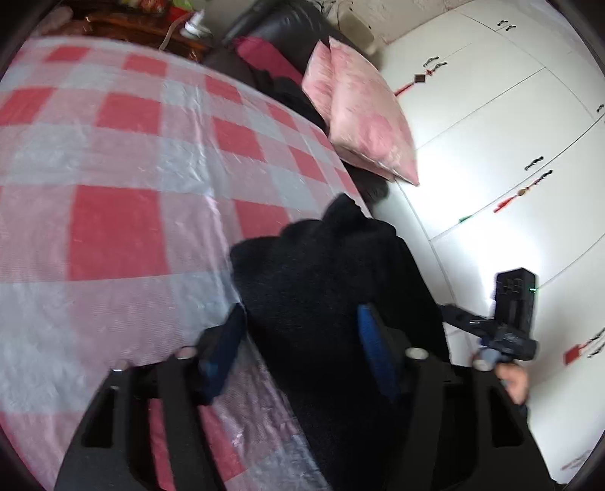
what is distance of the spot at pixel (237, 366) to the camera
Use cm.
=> About 11.0cm
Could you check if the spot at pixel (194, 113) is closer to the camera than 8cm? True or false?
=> False
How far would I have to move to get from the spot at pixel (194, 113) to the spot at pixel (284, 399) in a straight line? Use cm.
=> About 24.8cm
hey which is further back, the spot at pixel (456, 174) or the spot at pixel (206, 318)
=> The spot at pixel (456, 174)
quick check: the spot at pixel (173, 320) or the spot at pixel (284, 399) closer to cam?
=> The spot at pixel (173, 320)
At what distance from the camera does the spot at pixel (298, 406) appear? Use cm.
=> About 11.3cm
